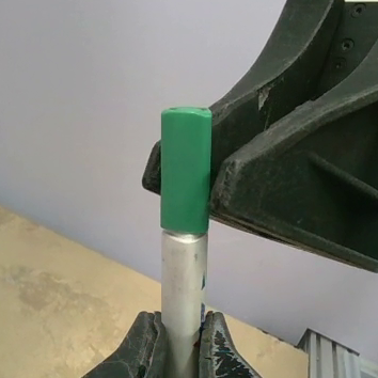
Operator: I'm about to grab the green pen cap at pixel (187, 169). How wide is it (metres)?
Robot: The green pen cap at pixel (187, 169): about 0.012 m.
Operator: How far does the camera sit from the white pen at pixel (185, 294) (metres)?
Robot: The white pen at pixel (185, 294) sits about 0.124 m away.
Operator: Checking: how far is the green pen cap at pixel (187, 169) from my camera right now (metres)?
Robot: Roughly 0.114 m.
